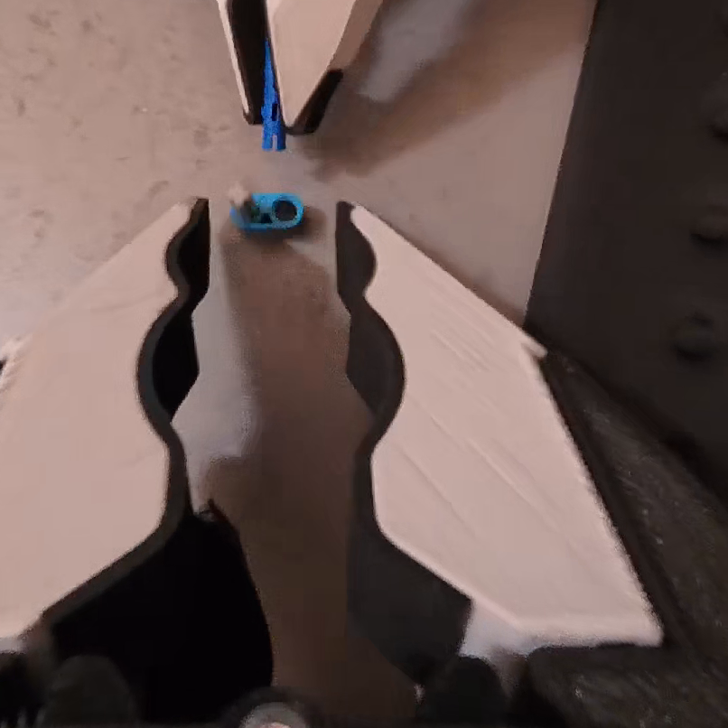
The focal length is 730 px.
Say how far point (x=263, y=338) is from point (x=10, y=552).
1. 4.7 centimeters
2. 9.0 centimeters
2
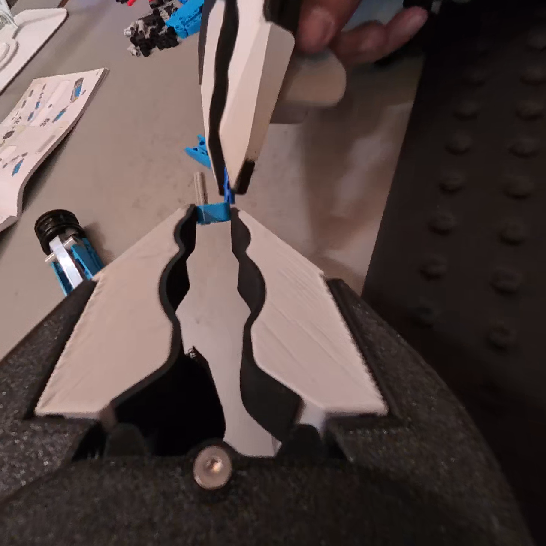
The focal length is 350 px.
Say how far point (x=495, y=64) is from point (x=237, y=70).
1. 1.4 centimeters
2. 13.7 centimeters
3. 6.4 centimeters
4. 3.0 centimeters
2
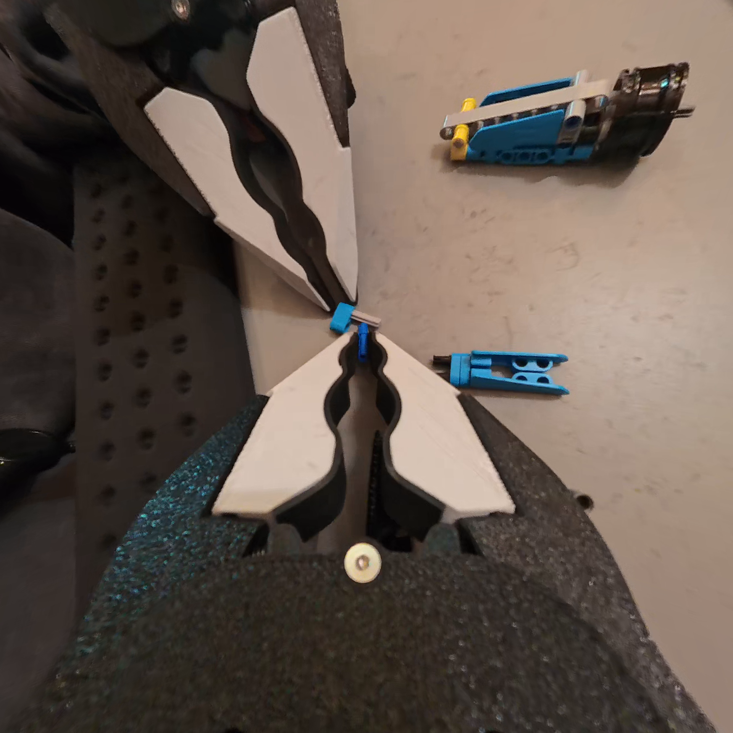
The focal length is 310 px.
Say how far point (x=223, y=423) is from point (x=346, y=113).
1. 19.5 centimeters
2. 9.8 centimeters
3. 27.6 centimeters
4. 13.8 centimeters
4
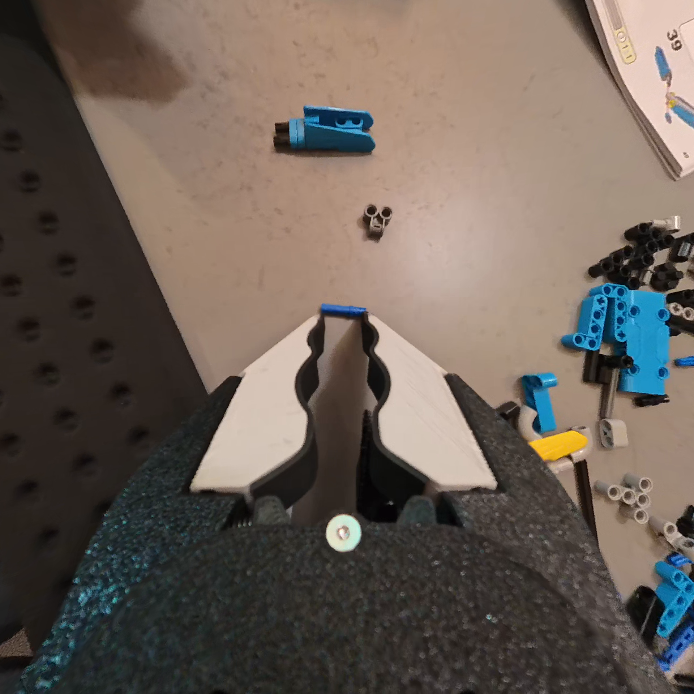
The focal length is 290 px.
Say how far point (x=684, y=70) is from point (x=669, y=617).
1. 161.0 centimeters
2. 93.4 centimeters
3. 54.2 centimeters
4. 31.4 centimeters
4
